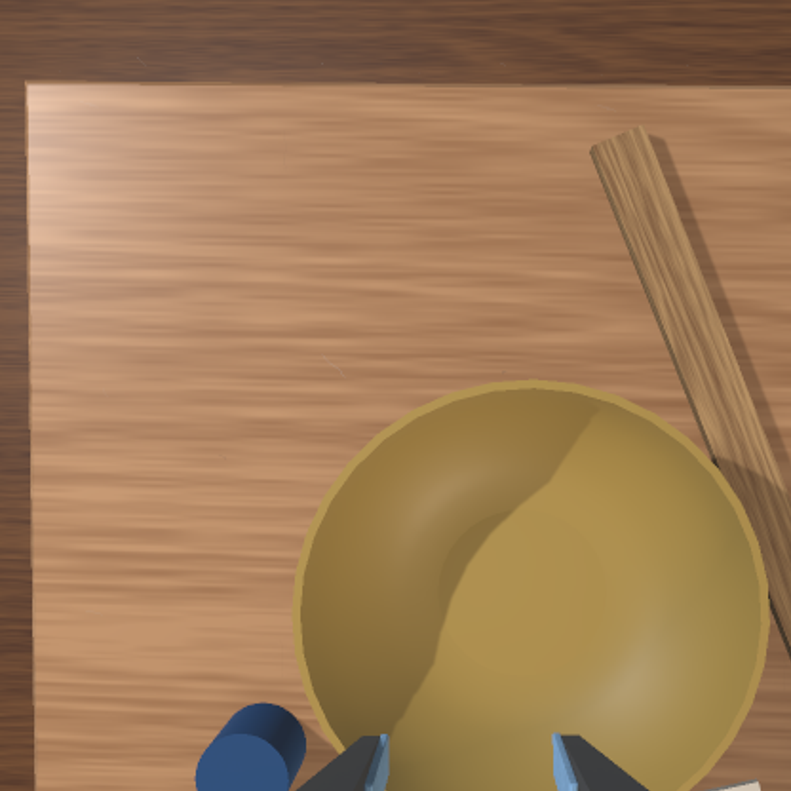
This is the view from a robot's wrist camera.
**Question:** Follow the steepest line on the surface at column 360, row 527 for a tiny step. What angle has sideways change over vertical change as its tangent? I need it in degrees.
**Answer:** 37

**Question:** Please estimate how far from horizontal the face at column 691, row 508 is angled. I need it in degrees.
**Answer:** 56

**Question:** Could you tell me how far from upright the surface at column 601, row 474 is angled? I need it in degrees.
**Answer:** 51

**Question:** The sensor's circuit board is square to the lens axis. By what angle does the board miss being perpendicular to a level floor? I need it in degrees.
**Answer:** 85

